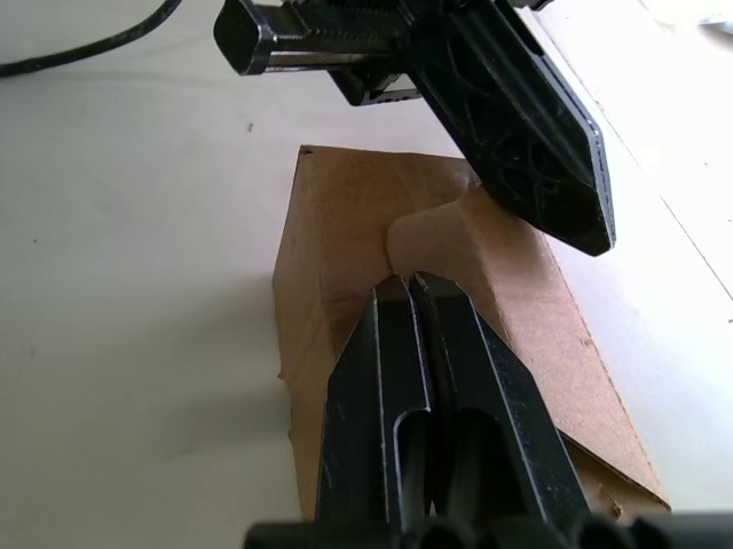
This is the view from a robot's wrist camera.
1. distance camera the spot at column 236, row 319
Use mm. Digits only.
149
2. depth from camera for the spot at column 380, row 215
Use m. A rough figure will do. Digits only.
0.12
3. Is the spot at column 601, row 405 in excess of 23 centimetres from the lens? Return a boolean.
false
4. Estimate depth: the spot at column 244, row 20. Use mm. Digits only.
86
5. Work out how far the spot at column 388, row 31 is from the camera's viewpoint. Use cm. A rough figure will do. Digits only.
11
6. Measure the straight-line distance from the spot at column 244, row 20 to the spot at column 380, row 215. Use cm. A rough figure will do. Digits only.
5
